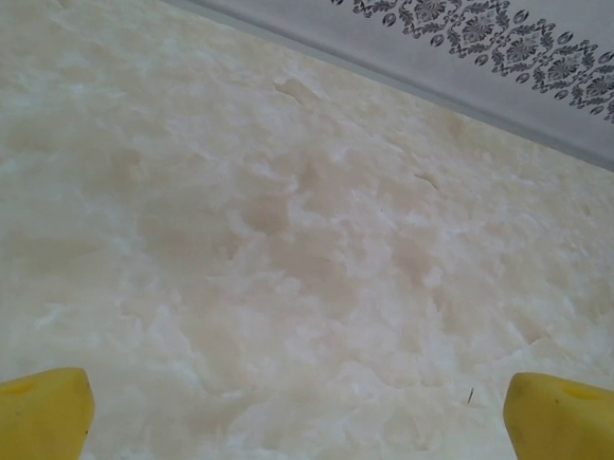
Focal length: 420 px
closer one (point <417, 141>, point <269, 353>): point <269, 353>
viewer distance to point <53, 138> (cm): 28.8
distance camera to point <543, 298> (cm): 39.9
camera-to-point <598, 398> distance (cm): 7.7
